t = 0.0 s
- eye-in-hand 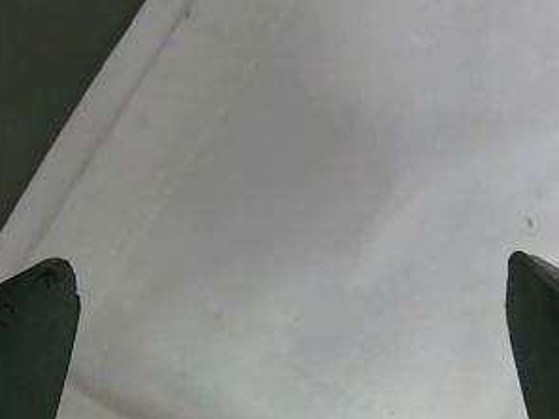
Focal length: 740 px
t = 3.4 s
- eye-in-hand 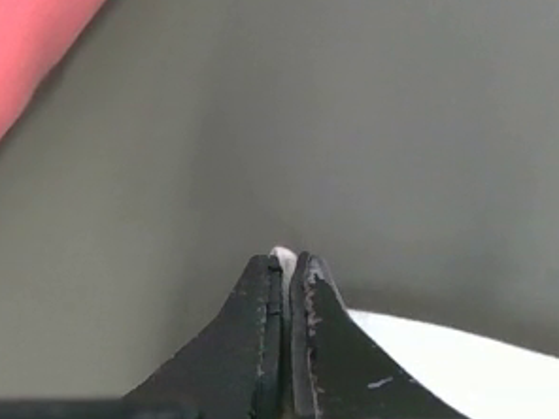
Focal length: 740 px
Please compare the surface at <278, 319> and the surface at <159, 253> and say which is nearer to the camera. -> the surface at <278, 319>
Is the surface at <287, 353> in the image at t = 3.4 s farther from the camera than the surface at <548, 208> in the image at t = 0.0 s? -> no
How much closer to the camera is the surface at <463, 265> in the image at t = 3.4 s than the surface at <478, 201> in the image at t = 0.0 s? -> 4.0 cm
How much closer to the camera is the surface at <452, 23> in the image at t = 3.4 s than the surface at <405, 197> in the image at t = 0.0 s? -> 3.8 cm
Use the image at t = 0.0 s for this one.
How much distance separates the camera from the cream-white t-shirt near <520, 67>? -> approximately 19.2 cm
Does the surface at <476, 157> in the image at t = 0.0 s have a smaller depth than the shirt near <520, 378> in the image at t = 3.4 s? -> no
